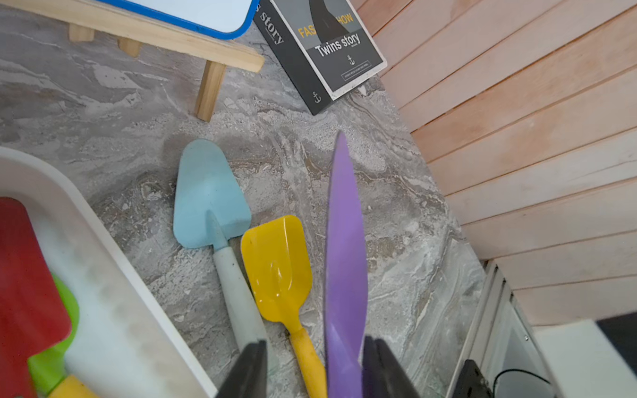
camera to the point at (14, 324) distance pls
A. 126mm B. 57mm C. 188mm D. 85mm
C
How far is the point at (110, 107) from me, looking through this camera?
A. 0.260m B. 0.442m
A
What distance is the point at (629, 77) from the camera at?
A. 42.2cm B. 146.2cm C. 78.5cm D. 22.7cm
A
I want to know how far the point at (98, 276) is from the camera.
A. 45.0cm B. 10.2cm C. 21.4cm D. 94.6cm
C
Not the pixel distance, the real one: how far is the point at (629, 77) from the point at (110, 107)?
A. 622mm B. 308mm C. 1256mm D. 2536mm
A
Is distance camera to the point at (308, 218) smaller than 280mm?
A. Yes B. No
B
